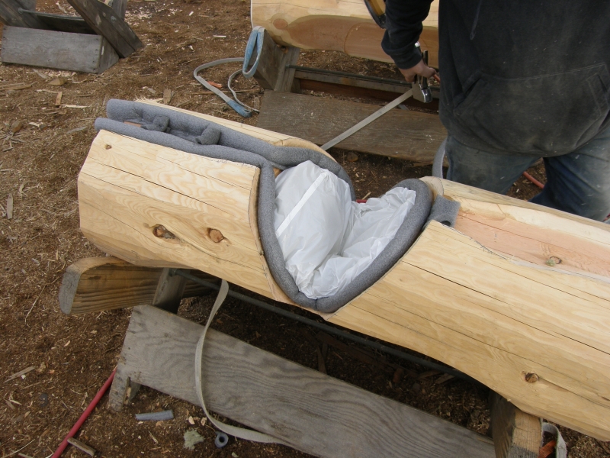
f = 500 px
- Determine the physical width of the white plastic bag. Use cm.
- approximately 27.1 centimeters
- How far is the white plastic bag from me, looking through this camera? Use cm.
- approximately 112.0 centimeters
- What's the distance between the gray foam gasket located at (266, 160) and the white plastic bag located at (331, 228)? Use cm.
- approximately 20.9 centimeters
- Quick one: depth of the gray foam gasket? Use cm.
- approximately 111.8 centimeters
